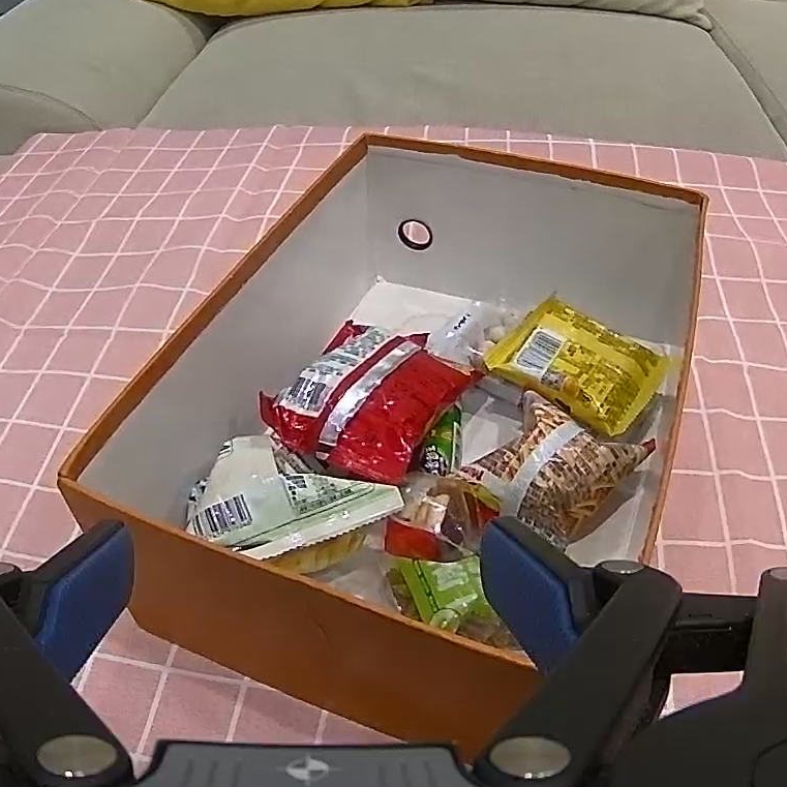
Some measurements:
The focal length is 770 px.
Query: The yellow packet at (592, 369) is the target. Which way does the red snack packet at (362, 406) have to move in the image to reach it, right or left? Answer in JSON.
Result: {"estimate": "right"}
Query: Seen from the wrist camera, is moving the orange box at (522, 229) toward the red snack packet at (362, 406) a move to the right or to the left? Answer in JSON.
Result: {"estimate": "left"}
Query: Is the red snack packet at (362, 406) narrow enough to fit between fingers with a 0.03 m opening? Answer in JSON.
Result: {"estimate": false}
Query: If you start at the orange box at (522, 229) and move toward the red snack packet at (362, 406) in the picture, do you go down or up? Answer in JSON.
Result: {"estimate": "down"}
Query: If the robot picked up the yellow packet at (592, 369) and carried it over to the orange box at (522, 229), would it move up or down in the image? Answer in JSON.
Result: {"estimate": "up"}
